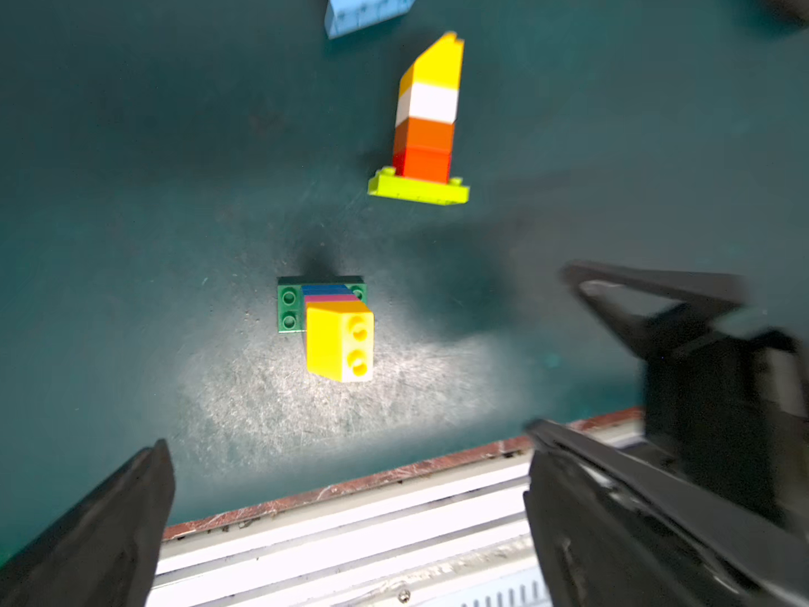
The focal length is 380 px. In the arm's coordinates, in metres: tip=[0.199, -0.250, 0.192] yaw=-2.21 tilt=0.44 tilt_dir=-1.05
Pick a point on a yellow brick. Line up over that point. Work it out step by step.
Yellow brick: at (339, 323)
Spot straight below the gripper: (314, 351)
Offset right in the image ≈ 0.012 m
Offset up in the image ≈ 0.016 m
Image right, in the arm's axes = (cos(yaw), sin(yaw)) = (cos(-2.21), sin(-2.21)) = (-0.597, -0.803)
Image up, in the arm's axes = (-sin(yaw), cos(yaw)) = (0.803, -0.597)
Move = offset right · image right + offset up · image up = 0.012 · (-0.597, -0.803) + 0.016 · (0.803, -0.597) = (0.006, -0.019) m
New position = tip + move = (0.199, -0.250) + (0.006, -0.019) = (0.205, -0.269) m
Distance to move = √(0.006² + (-0.019)²) = 0.01992 m
Lined up already (within 0.02 m)? 0.01992 < 0.02, so yes
